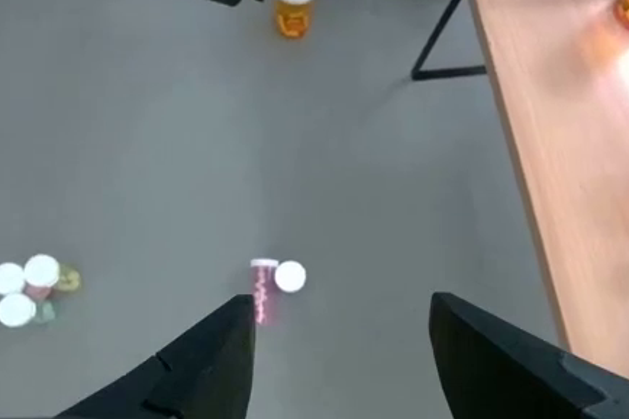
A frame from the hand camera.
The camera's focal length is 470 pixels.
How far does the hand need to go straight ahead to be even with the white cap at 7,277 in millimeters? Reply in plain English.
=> For the fingertips to be even with the white cap at 7,277, the arm must advance 251 mm.
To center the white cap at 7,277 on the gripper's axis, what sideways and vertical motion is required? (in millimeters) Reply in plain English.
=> The in-plane displacement from the gripper axis to the white cap at 7,277 amounts to 256 mm left and 107 mm down.
